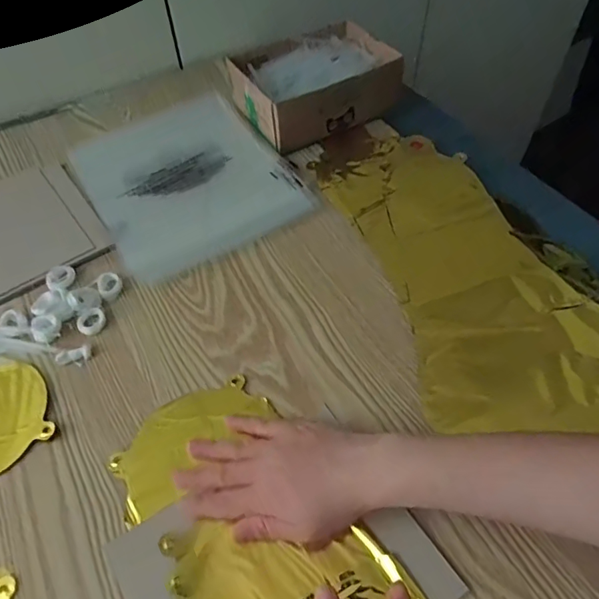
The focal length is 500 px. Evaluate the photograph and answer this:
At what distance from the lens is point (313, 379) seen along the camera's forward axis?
1.415ft

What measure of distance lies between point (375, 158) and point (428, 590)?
459 millimetres

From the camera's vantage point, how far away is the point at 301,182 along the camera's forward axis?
0.56 metres

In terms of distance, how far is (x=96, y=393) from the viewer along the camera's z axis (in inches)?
16.87

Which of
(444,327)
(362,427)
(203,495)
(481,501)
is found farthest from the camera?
(444,327)

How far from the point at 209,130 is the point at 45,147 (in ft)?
0.71

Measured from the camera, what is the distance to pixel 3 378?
1.434 feet

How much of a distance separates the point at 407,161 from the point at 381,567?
1.458ft

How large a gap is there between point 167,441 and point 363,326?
19.9 centimetres

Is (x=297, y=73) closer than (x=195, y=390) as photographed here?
No

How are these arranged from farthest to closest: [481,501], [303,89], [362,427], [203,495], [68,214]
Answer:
[303,89] → [68,214] → [362,427] → [203,495] → [481,501]

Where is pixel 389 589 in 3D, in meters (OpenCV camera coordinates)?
(0.059, 0.193, 0.329)

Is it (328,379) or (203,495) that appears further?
(328,379)

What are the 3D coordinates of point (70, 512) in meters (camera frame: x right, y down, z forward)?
(-0.171, 0.159, 0.371)

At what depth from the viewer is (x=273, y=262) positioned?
51.3 centimetres

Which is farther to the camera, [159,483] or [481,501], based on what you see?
[159,483]

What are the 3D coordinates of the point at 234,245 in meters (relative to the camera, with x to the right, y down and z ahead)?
(-0.070, -0.058, 0.532)

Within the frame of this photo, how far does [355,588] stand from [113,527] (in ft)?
0.58

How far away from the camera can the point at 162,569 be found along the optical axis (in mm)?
340

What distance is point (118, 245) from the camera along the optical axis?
0.52 m

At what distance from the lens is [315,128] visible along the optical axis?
2.009 feet

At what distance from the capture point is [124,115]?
680 millimetres

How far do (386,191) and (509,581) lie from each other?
0.39 meters
